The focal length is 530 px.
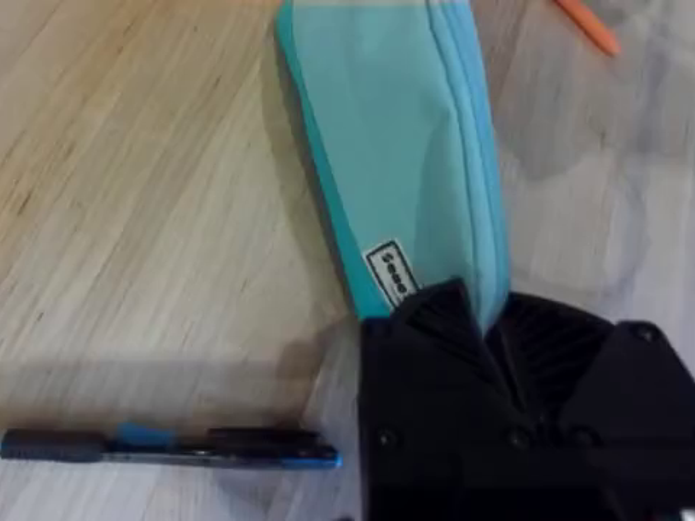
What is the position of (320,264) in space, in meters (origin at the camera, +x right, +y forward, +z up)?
(-0.013, 0.261, -0.002)

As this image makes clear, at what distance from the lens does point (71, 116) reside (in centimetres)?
24.9

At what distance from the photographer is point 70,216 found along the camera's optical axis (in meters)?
0.234

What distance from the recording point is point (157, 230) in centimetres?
24.3

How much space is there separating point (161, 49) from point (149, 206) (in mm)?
88

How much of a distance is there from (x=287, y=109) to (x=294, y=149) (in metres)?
0.025

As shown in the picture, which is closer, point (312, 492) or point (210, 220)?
point (312, 492)

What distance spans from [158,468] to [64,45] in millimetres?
204

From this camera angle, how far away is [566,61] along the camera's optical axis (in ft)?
1.184

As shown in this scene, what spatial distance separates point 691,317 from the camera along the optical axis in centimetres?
32.0

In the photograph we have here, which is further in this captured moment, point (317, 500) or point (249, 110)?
point (249, 110)

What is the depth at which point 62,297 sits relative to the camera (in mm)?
222

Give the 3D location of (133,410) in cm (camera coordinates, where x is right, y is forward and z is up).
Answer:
(-8.8, 21.7, -6.2)

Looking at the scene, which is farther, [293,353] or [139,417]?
[293,353]

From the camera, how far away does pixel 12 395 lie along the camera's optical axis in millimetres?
206

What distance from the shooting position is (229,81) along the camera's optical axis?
28.0cm

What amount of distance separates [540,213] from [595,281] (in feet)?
0.167

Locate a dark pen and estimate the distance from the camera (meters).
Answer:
[167, 445], 0.210 meters
